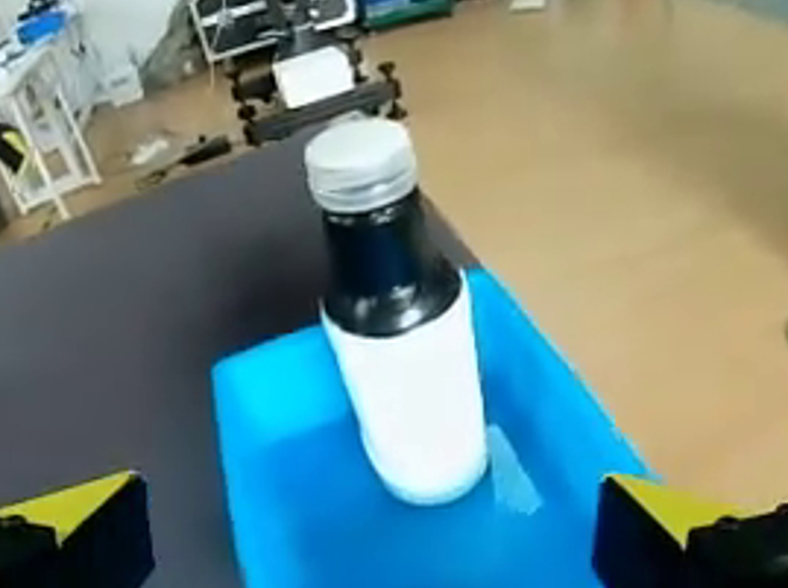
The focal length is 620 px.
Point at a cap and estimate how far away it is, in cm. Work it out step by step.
Pixel: (358, 162)
Opposite edges: (309, 179), (411, 150)
Apparent size = sqrt((411 - 309)**2 + (179 - 150)**2) = 106 px
Physical size ~ 3.8 cm
Depth = focal length * physical size / apparent size = 620 * 3.8 / 106 = 22.2 cm
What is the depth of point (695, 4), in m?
3.265
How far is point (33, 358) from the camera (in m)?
0.498
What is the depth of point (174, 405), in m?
0.425
